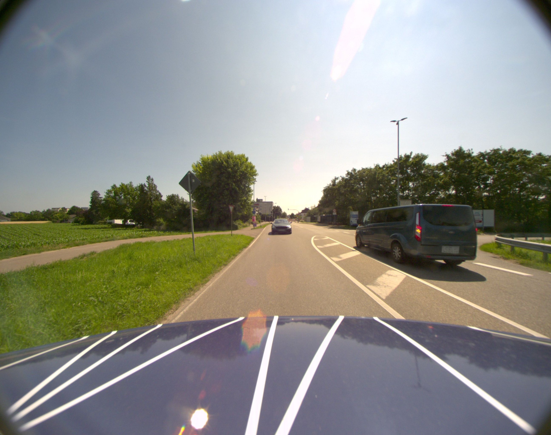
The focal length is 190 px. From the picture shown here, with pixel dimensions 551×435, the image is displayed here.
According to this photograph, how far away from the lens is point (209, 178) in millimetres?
32751

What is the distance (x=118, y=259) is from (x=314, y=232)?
53.8 feet

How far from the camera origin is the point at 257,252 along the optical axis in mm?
9649

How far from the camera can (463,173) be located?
92.0 ft

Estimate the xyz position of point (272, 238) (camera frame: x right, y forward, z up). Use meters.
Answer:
(-0.31, 15.41, -1.50)

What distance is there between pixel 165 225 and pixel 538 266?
54.6 meters

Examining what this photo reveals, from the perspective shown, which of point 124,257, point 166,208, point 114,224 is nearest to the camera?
point 124,257

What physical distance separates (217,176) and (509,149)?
46.9 meters

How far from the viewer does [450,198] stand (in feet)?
99.3

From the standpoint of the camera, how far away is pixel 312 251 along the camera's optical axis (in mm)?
9427

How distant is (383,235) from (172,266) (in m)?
7.29

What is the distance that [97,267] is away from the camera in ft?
23.9

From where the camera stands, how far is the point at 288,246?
11.2 m

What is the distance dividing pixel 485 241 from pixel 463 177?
31.1m

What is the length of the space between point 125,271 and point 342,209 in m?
36.9

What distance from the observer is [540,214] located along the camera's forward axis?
3003 cm

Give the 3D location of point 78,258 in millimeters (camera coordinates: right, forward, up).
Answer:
(-10055, 9801, -1972)

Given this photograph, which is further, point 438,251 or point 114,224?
point 114,224

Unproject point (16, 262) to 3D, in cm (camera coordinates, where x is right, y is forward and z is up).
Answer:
(-1290, 959, -214)

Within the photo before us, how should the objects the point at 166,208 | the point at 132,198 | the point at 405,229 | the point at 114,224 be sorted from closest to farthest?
the point at 405,229
the point at 166,208
the point at 132,198
the point at 114,224

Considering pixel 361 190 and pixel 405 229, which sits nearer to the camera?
pixel 405 229

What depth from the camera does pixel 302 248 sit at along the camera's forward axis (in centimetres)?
1021
